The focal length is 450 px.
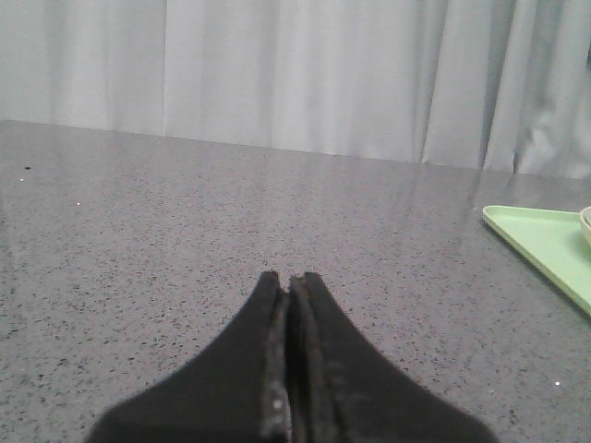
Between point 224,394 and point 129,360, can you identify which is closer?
point 224,394

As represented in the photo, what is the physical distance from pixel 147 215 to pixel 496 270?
32.3 cm

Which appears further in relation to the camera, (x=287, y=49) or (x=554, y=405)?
(x=287, y=49)

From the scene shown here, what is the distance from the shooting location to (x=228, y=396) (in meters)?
0.063

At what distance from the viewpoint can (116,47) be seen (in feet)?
2.339

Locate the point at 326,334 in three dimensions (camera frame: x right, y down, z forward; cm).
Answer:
(0.6, 2.5, 8.5)

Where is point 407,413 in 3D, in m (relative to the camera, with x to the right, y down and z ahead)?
(0.015, 0.029, 0.063)

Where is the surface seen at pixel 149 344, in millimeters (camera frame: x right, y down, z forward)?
(-83, 81, 256)

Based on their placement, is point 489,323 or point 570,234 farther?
point 570,234

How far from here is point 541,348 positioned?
0.293m

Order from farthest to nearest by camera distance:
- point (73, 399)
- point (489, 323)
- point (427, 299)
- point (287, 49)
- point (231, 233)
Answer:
point (287, 49) → point (231, 233) → point (427, 299) → point (489, 323) → point (73, 399)

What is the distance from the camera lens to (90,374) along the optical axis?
23.1 cm

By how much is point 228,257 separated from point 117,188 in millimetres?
200

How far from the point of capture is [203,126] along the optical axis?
2.490 ft

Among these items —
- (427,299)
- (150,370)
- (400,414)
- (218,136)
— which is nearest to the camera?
(400,414)

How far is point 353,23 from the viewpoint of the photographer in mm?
703

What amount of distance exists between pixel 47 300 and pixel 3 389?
7.9 centimetres

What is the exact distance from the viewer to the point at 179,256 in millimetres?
362

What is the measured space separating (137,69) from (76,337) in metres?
0.564

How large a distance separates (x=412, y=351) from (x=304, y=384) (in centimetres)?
20.9

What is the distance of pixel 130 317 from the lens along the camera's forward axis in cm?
27.9

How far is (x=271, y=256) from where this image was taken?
379 mm

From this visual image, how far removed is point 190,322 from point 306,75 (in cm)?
53.4
